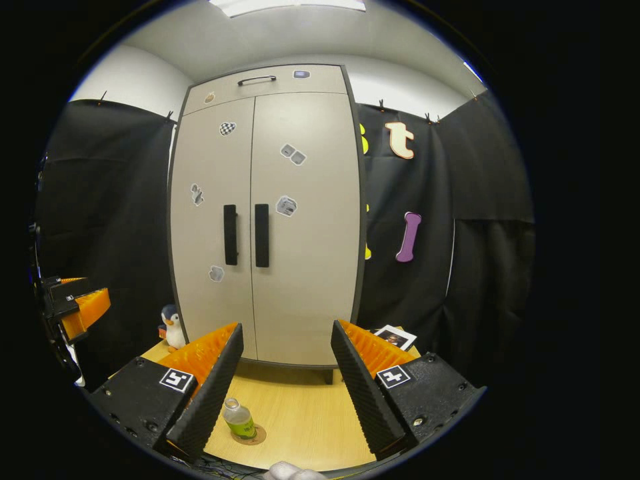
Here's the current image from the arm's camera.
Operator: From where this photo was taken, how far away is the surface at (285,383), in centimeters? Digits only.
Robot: 48.3
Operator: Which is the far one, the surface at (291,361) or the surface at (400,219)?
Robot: surface at (400,219)
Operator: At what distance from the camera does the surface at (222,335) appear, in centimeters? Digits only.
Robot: 11.3
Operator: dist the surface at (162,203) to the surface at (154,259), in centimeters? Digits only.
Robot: 36.2
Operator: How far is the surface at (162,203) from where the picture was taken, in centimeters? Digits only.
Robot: 84.2
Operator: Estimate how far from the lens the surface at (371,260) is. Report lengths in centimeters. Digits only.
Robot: 105.0
